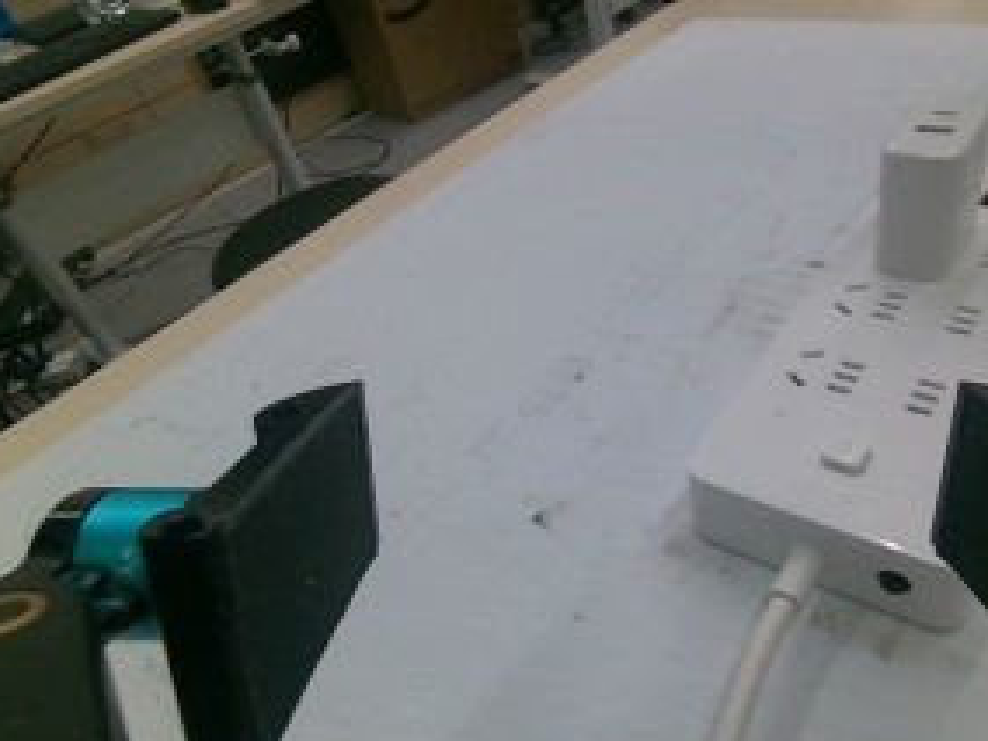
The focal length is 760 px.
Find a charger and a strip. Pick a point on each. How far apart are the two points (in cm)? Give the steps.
Charger: pixel (934, 189), depth ≈ 25.7 cm
Strip: pixel (913, 401), depth ≈ 23.7 cm
Offset across the image ≈ 7.5 cm
Depth offset = 25.7 − 23.7 = 2.0 cm
Total distance = √(offset across the image² + depth offset²) = √(7.5² + 2.0²) = 7.8 cm
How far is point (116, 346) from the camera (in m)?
1.589
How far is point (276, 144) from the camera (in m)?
1.741
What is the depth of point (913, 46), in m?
0.517
